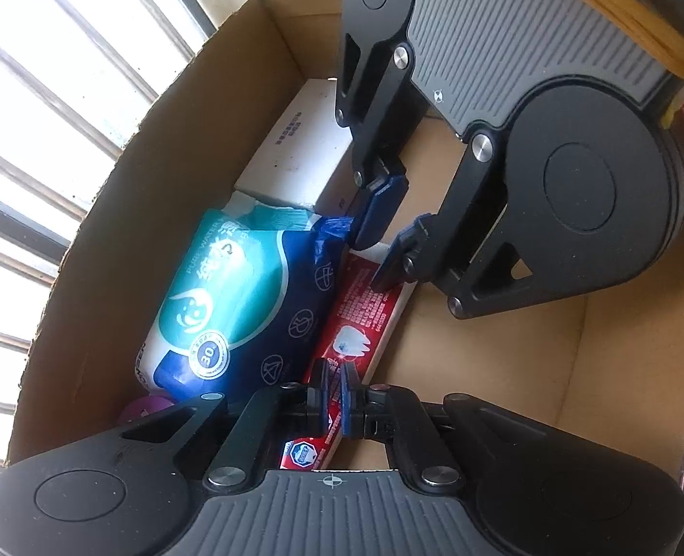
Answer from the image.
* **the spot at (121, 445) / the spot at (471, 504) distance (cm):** 7.3
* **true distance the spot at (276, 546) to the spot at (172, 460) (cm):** 3.1
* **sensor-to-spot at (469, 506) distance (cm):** 5.3
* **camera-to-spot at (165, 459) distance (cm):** 6.1
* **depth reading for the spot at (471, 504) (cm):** 5.3
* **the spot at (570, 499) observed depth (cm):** 4.6
